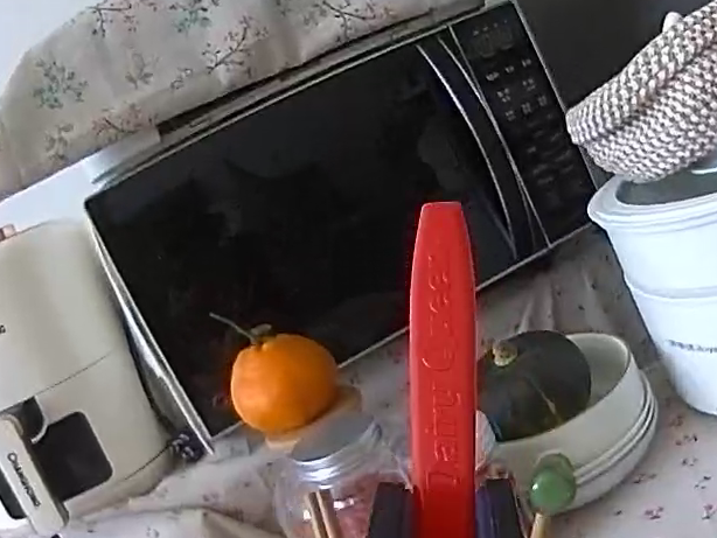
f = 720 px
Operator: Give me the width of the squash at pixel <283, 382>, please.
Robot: 8.1 centimeters or so.
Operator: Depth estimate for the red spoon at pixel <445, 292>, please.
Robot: Looks like 12.3 centimeters.
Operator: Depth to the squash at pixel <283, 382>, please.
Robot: 51.0 centimeters.
